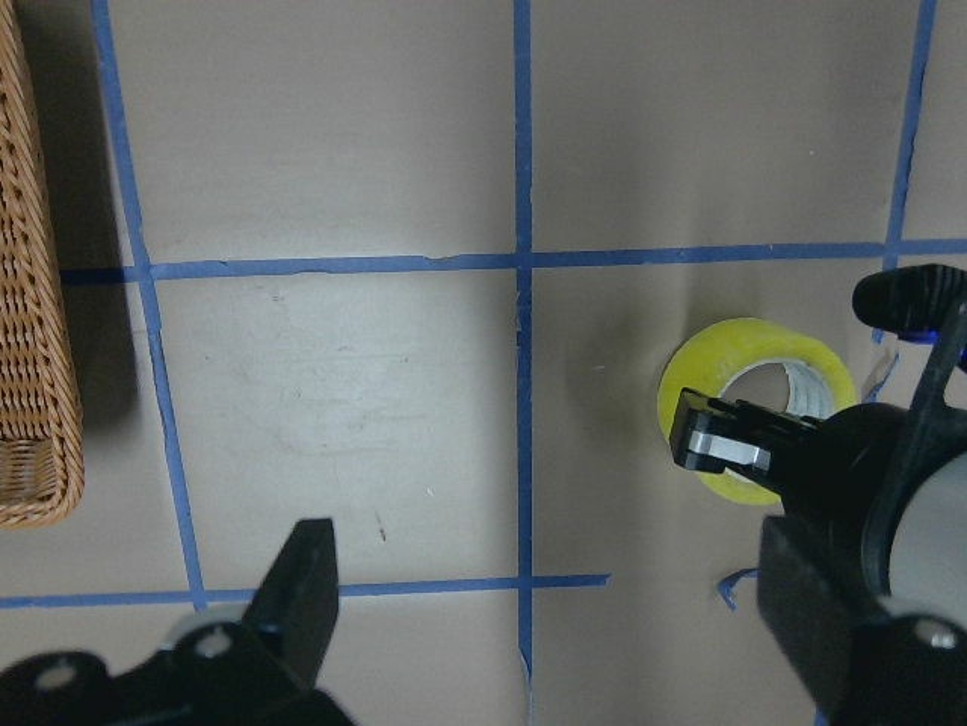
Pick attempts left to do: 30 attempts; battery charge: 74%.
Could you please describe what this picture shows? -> A pale surface marked with a grid of blue tape holds a yellow roll of tape and a wicker basket, with black gripper parts and other black equipment in the foreground.
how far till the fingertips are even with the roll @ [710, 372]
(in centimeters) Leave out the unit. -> 26.9
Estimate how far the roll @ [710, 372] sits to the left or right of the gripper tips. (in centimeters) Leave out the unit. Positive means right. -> 11.2
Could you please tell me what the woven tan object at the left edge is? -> A wicker basket.
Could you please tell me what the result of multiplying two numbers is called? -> The product.
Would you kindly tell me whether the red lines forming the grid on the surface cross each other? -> They do cross, but they're blue, not red.
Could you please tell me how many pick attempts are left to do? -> There are 30 pick attempts left to do.
